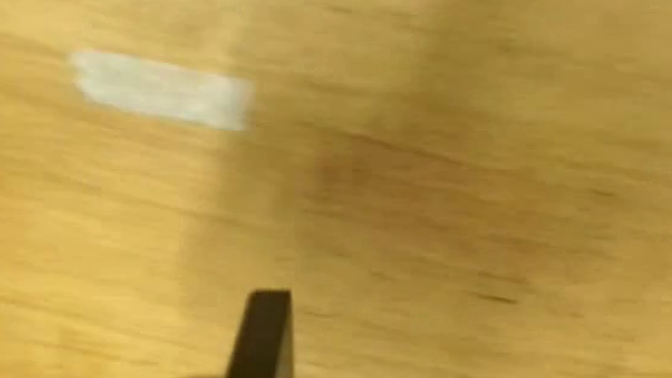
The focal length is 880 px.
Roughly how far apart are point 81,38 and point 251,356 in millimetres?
108

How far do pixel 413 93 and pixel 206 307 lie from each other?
0.260 ft

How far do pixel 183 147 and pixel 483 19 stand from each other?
77mm

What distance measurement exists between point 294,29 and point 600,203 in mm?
84

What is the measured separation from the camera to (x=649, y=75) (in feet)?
0.662

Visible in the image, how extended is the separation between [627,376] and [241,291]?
0.106 metres

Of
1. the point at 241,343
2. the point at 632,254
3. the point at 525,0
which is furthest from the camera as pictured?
the point at 632,254

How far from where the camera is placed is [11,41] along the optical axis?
0.689ft

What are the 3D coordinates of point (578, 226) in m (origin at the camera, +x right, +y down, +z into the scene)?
(0.060, 0.009, 0.217)

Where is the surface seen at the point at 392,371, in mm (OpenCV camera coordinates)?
(16, 50, 239)

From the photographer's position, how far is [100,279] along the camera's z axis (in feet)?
0.765

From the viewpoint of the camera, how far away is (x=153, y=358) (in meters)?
0.242

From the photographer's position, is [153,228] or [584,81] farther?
[153,228]

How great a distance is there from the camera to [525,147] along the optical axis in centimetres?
21.1

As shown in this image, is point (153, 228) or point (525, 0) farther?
point (153, 228)

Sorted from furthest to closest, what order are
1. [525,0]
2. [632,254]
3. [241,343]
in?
[632,254]
[525,0]
[241,343]

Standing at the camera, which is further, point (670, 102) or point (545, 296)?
point (545, 296)

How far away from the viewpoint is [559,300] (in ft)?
0.741

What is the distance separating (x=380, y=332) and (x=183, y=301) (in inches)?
2.07

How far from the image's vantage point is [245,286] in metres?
0.231

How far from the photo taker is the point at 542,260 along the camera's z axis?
0.222 m

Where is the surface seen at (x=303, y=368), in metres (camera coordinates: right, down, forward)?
(-0.009, 0.050, 0.240)

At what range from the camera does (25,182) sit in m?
0.224
